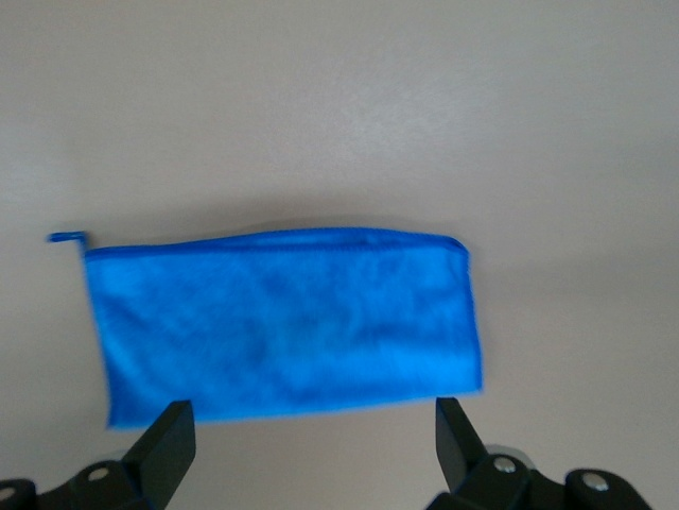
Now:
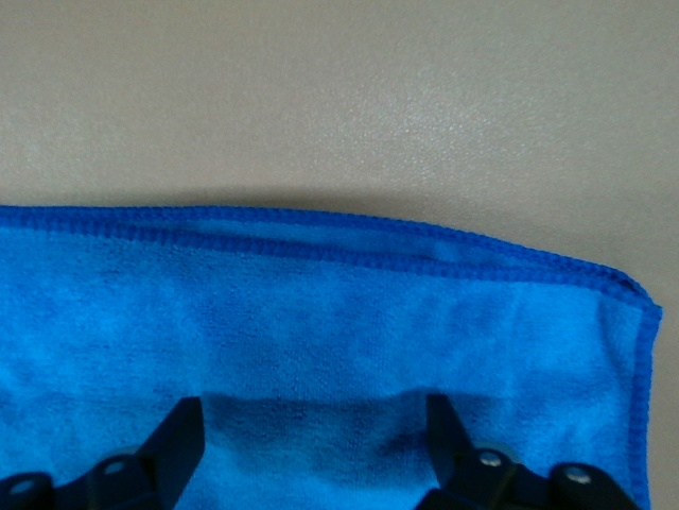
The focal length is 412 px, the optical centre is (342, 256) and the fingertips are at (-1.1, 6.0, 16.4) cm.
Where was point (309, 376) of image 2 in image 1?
[317, 304]
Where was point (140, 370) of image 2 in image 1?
[237, 313]
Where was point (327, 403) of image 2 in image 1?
[327, 315]
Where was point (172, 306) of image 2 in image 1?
[249, 281]
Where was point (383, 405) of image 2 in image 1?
[353, 313]
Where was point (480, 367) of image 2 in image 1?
[395, 289]
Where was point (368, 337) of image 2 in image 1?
[342, 283]
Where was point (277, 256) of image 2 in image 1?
[295, 252]
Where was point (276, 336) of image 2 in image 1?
[300, 288]
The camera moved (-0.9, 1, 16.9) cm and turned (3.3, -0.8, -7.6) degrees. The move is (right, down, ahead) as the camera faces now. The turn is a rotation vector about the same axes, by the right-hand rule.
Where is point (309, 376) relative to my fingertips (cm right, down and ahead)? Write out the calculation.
Match in image 1: (317, 304)
Lens distortion: small
Corrected for the turn = (317, 304) rotated by (-3.3, 0.8, 7.6) degrees = (315, 325)
Shift in y = 325 − 376 = -51 px
Pixels from centre = 325 − 256 = 69 px
Depth = (focal length × move down − pixels from centre × move ahead) ÷ shift = (412 × 1 − 69 × 16.9) ÷ (-51) = (412 − 1166.1) ÷ (-51) = -754.1 ÷ (-51) = 14.8 cm
Right of the camera = (x − centre x) × depth ÷ focal length = (309 − 342) × 14.8 ÷ 412 = -1.2 cm
Down from the camera = (y − centre y) × depth ÷ focal length = (376 − 256) × 14.8 ÷ 412 = 4.3 cm
From the fingertips = (right, down, depth) − fingertips = (-1.2, 4.3, 14.8) − (-1.1, 6.0, 16.4) = (-0.1, -1.7, -1.6) cm
Would closing now pinch that exact spot? maybe
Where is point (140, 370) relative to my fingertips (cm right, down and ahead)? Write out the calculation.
Match in image 1: (237, 313)
Lens distortion: small
Corrected for the turn = (237, 313) rotated by (-3.3, 0.8, 7.6) degrees = (234, 323)
Shift in x = 234 − 140 = 94 px
Pixels from centre = 234 − 342 = -108 px
Depth = (focal length × move right − pixels from centre × move ahead) ÷ shift = (412 × (-0.9) − (-108) × 16.9) ÷ 94 = (-370.8 − (-1825.2)) ÷ 94 = 1454.4 ÷ 94 = 15.5 cm
Right of the camera = (x − centre x) × depth ÷ focal length = (140 − 342) × 15.5 ÷ 412 = -7.6 cm
Down from the camera = (y − centre y) × depth ÷ focal length = (370 − 256) × 15.5 ÷ 412 = 4.3 cm
From the fingertips = (right, down, depth) − fingertips = (-7.6, 4.3, 15.5) − (-1.1, 6.0, 16.4) = (-6.5, -1.7, -0.9) cm
Would closing now pinch that exact spot? no
